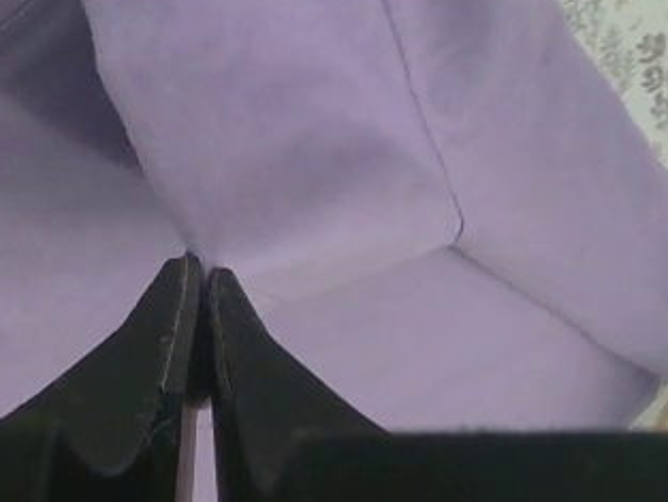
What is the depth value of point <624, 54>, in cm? approx. 44.6 cm
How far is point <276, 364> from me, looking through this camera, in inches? approx. 3.8 in
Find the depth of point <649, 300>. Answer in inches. approx. 22.2 in
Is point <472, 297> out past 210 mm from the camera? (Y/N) Y
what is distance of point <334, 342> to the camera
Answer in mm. approx. 380 mm
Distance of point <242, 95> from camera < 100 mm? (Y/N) N
